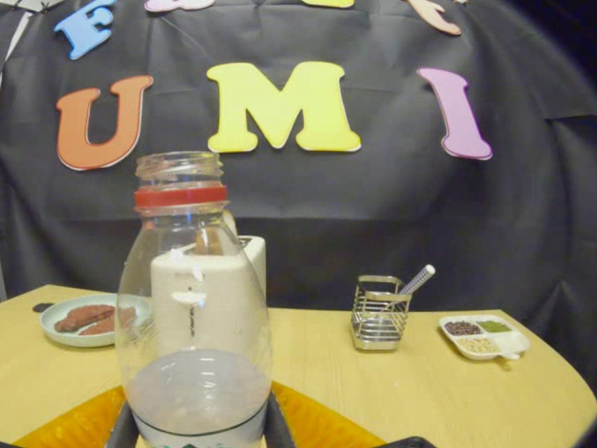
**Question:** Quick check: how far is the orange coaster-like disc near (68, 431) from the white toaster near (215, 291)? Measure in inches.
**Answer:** ~3.4 inches

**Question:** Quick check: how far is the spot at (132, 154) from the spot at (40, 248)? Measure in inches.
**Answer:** ~18.1 inches

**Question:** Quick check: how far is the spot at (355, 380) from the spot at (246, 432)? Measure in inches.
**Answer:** ~11.8 inches

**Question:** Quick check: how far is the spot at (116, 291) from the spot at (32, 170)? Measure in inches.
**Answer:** ~21.4 inches

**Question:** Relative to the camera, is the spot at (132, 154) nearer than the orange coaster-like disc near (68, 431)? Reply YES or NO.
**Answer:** NO

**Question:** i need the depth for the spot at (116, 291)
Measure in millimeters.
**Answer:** ~685 millimeters

